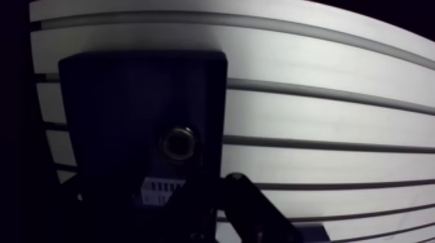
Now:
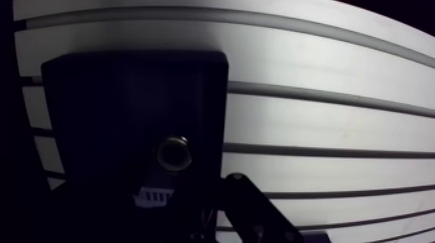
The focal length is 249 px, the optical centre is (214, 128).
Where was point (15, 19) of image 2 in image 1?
[31, 20]
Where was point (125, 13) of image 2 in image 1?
[135, 17]
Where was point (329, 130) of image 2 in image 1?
[322, 124]
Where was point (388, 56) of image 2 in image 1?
[377, 55]
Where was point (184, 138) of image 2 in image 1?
[188, 129]
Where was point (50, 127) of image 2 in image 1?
[64, 122]
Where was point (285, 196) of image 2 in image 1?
[280, 187]
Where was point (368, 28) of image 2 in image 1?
[357, 29]
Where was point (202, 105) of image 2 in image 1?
[205, 99]
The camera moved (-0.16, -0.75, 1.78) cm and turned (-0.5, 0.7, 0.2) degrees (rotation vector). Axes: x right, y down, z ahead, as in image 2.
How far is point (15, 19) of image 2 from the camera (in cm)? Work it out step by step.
Match in image 1: (31, 20)
Lens distortion: too large to triangulate
Depth ≈ 14.3 cm
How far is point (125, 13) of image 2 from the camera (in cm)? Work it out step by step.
Match in image 1: (135, 17)
Lens distortion: too large to triangulate
Depth ≈ 15.6 cm
